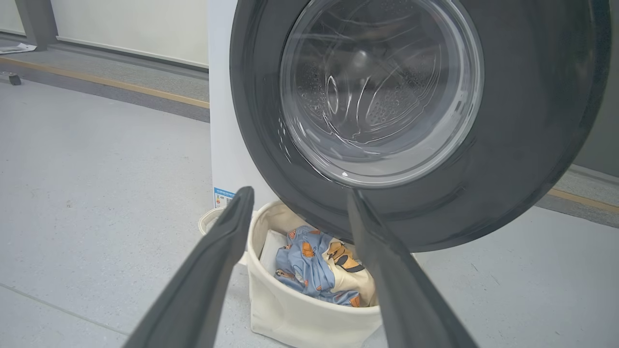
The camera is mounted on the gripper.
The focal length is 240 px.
What distance is pixel x=522, y=258 from the camera at?

About 32.7 in

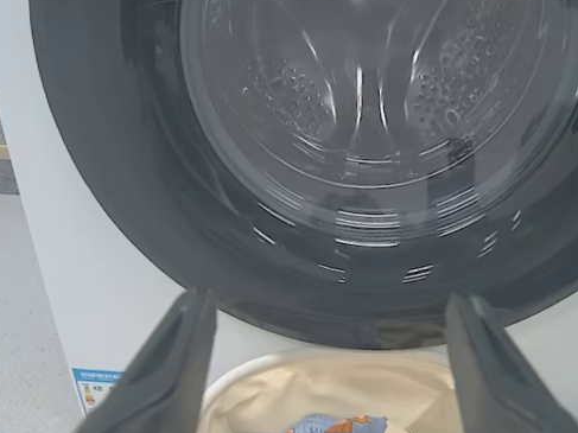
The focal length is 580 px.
What distance is pixel x=525, y=209 from the camera at?

About 18.4 in

